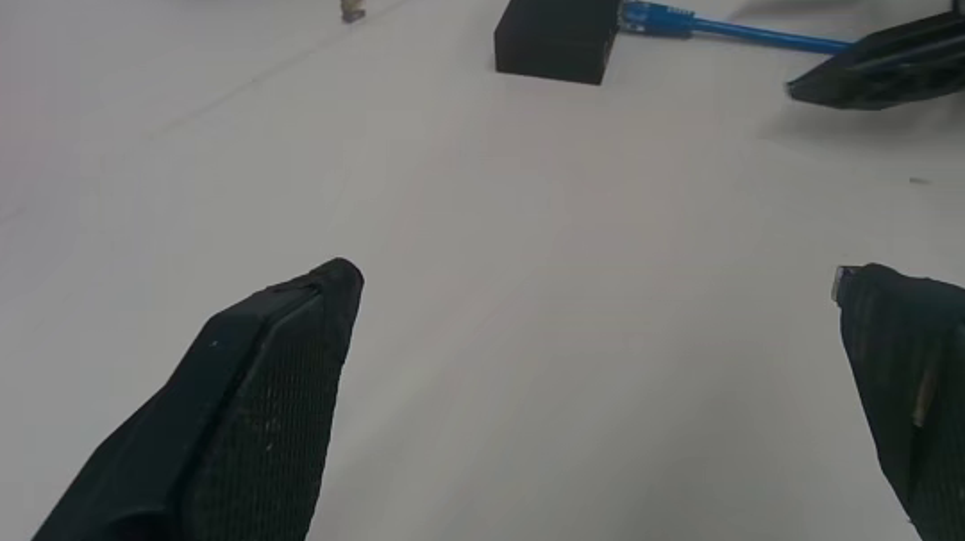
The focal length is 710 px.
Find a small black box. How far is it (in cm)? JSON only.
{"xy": [556, 33], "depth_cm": 26.6}
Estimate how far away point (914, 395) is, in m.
0.08
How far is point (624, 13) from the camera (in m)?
0.29
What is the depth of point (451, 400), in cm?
17.5
